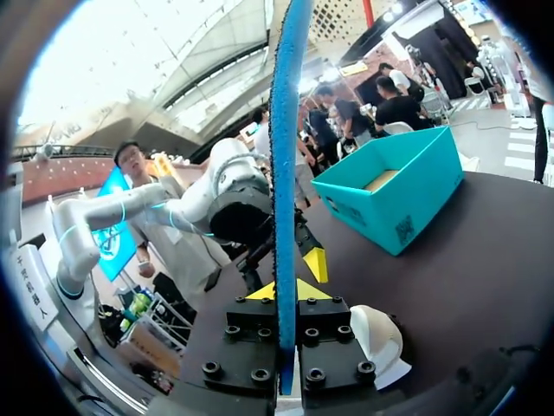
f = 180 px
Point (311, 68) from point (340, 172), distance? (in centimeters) 635
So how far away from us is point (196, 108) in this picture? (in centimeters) 490
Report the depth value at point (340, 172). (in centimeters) 61
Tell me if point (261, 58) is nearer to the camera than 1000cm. Yes
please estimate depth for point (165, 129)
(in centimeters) 428
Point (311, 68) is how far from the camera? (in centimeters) 473
